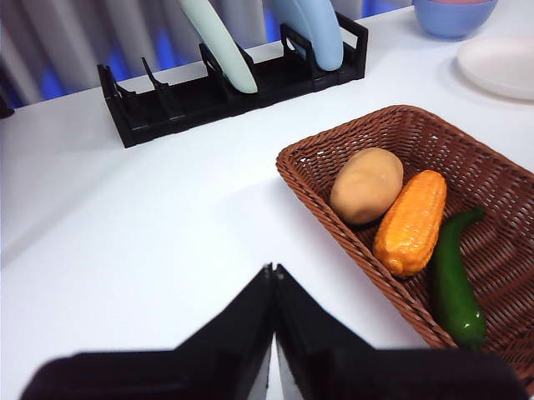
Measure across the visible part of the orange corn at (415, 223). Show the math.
True size ≈ 4.6 cm
Opposite edges: (387, 212), (438, 232)
Apparent size = √((438 - 387)² + (232 - 212)²) = 55 px
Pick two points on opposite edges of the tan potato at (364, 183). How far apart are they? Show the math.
True size ≈ 5.8 cm
Opposite edges: (341, 167), (392, 204)
Apparent size = √((392 - 341)² + (204 - 167)²) = 63 px
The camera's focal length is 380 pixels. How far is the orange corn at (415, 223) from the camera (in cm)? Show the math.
Distance = focal length · true size / apparent size = 380 · 4.6 / 55 = 31.8 cm
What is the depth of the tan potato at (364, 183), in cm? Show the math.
Distance = focal length · true size / apparent size = 380 · 5.8 / 63 = 35.0 cm
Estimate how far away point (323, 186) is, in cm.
43.6
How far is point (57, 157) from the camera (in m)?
0.540
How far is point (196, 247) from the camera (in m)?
0.404
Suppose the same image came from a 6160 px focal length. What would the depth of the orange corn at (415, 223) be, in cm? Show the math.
Distance = focal length · true size / apparent size = 6160 · 4.6 / 55 = 515.2 cm
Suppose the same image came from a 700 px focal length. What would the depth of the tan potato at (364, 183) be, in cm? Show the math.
Distance = focal length · true size / apparent size = 700 · 5.8 / 63 = 64.4 cm
